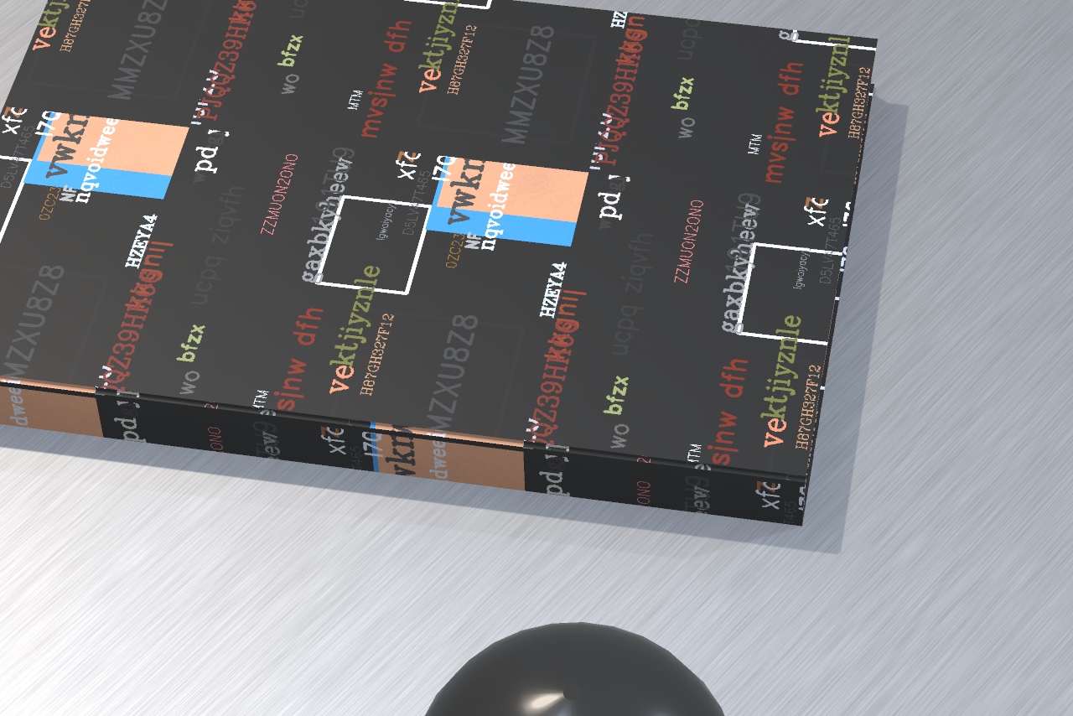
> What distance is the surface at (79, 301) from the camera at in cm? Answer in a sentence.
The depth is 75.0 centimetres.
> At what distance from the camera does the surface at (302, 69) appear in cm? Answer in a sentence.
I'd estimate 80.0 centimetres.
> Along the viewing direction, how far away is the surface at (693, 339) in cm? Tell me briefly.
Somewhere near 73.7 centimetres.
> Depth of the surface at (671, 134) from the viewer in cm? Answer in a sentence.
The camera is 78.1 centimetres from the surface at (671, 134).
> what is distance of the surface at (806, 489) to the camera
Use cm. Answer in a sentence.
That's 72.7 centimetres.
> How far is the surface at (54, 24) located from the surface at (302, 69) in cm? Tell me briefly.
6.6 centimetres or so.
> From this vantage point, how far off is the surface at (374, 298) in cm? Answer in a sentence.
I'd estimate 74.8 centimetres.
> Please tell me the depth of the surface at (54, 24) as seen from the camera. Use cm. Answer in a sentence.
It's about 81.3 centimetres away.
